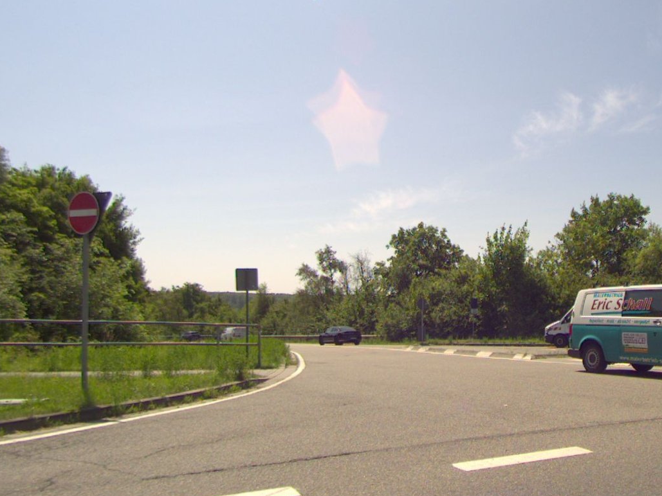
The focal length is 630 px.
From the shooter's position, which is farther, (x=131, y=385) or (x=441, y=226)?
(x=441, y=226)

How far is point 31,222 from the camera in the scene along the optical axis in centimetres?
3250

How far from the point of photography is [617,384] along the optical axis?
10.2 metres

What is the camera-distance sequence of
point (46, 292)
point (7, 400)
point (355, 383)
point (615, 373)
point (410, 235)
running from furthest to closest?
point (410, 235)
point (46, 292)
point (615, 373)
point (355, 383)
point (7, 400)

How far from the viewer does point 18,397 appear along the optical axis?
8414 mm

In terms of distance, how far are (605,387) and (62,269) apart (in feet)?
90.2

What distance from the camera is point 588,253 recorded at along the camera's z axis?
1583 inches

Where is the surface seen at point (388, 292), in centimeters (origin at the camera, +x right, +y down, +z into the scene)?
(496, 363, 5366)

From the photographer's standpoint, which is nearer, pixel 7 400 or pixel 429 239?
pixel 7 400

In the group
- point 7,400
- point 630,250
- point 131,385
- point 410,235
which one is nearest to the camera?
point 7,400

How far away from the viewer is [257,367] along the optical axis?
15017 millimetres

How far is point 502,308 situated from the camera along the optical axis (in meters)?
41.1

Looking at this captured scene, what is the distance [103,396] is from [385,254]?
1928 inches

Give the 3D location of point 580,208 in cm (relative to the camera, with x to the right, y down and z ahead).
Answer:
(1896, -298, 4624)

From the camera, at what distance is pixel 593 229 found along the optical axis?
1673 inches

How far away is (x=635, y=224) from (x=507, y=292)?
9601 mm

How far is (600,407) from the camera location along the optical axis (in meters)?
7.95

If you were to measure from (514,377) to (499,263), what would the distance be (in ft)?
98.2

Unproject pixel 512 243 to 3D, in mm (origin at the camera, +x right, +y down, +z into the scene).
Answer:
(11816, -336, 40063)

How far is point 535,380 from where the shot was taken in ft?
36.1

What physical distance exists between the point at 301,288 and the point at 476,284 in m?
32.0

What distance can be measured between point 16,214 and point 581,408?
2997 cm

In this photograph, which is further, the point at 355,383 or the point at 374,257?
the point at 374,257
